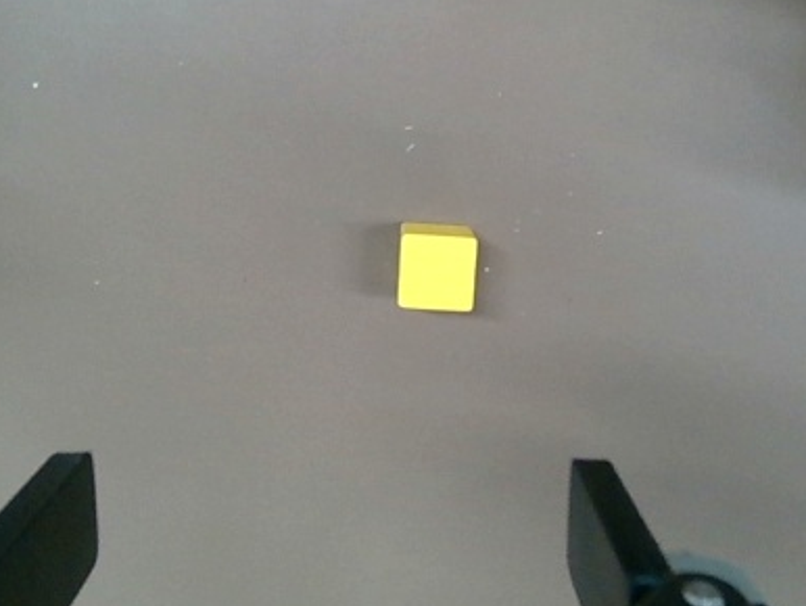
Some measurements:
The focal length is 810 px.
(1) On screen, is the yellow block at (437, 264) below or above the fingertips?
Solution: above
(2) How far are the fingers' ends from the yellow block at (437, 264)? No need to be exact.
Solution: 369 mm
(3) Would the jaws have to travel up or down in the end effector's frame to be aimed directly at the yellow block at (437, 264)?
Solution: down
